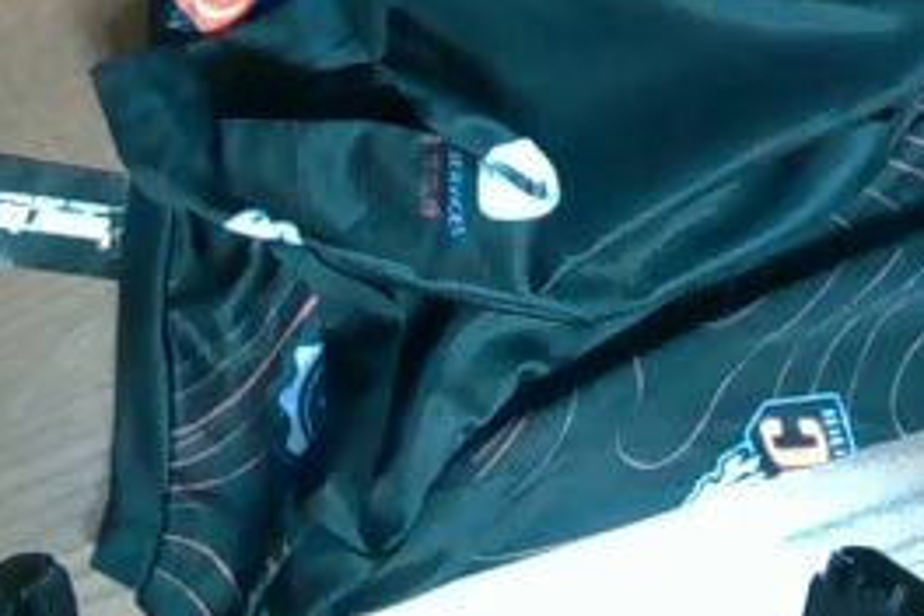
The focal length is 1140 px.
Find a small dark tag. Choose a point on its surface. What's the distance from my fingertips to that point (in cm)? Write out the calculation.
Where the fingertips would meet: at (435, 611), depth ~ 9.5 cm
Small dark tag: at (36, 208), depth ~ 31.3 cm
Ahead = object depth - fingertip depth = 31.3 - 9.5 = 21.8 cm
Right of the fingertips ~ -11.2 cm
Down from the fingertips ~ -3.4 cm
Straight-line distance = sqrt(ahead**2 + right**2 + down**2) = sqrt(21.8**2 + (-11.2)**2 + (-3.4)**2) = 24.7 cm
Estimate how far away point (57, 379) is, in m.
0.319
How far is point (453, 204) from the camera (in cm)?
28.0
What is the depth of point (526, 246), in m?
0.289
